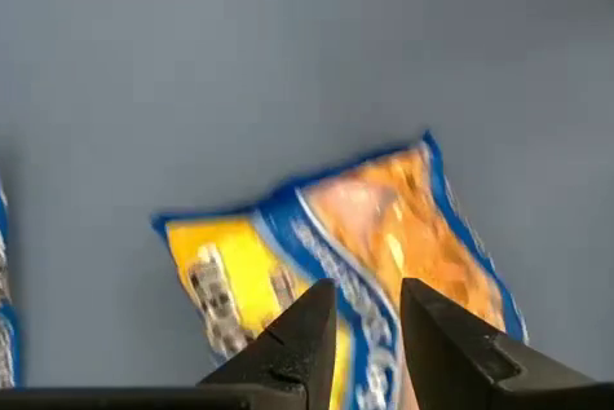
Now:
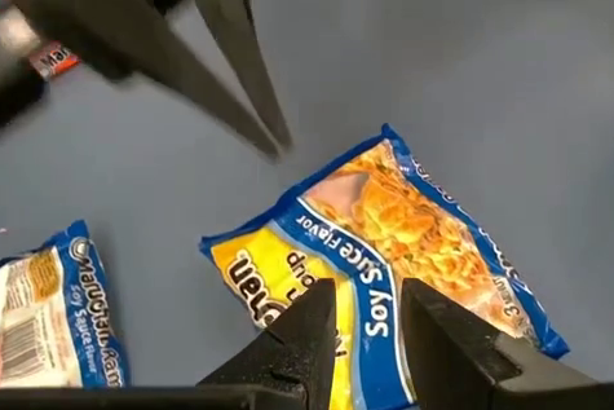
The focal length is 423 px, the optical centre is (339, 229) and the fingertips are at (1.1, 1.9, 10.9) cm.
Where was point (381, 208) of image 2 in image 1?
[406, 245]
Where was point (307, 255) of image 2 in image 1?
[297, 279]
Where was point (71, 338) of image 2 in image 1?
out of view
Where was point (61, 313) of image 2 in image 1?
out of view
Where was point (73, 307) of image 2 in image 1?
out of view
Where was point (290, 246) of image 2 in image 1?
[276, 258]
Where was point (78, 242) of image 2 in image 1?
out of view
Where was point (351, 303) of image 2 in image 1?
[347, 360]
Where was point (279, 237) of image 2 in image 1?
[264, 240]
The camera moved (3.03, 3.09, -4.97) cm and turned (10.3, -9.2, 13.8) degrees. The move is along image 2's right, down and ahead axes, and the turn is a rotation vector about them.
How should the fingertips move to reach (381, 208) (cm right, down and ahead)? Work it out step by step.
Match in image 1: (406, 245)
Lens distortion: small
Corrected for the turn = (406, 245) rotated by (-10.3, 9.2, -13.8) degrees = (491, 298)
Shift in x = 491 - 381 = 110 px
Pixels from centre = 491 - 339 = 152 px
Depth = (focal length * move right - pixels from centre * move ahead) / shift = (423 * 3.03 - 152 * (-4.97)) / 110 = (1281.69 - (-755.44)) / 110 = 2037.13 / 110 = 18.5 cm
Right of the camera = (x - centre x) * depth / focal length = (381 - 339) * 18.5 / 423 = 1.8 cm
Down from the camera = (y - centre y) * depth / focal length = (208 - 229) * 18.5 / 423 = -0.9 cm
From the fingertips = (right, down, depth) - fingertips = (1.8, -0.9, 18.5) - (1.1, 1.9, 10.9) = (0.7, -2.8, 7.6) cm
Would closing now pinch that exact spot? no
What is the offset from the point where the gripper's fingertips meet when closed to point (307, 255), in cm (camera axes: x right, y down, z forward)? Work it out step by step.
Match in image 1: (297, 279)
Lens distortion: small
Corrected for the turn = (297, 279) rotated by (-10.3, 9.2, -13.8) degrees = (387, 359)
Shift in y = 359 - 255 = 104 px
Pixels from centre = 359 - 229 = 130 px
Depth = (focal length * move down - pixels from centre * move ahead) / shift = (423 * 3.09 - 130 * (-4.97)) / 104 = (1307.07 - (-646.1)) / 104 = 1953.17 / 104 = 18.8 cm
Right of the camera = (x - centre x) * depth / focal length = (307 - 339) * 18.8 / 423 = -1.4 cm
Down from the camera = (y - centre y) * depth / focal length = (255 - 229) * 18.8 / 423 = 1.2 cm
From the fingertips = (right, down, depth) - fingertips = (-1.4, 1.2, 18.8) - (1.1, 1.9, 10.9) = (-2.5, -0.7, 7.9) cm
Would closing now pinch that exact spot? no
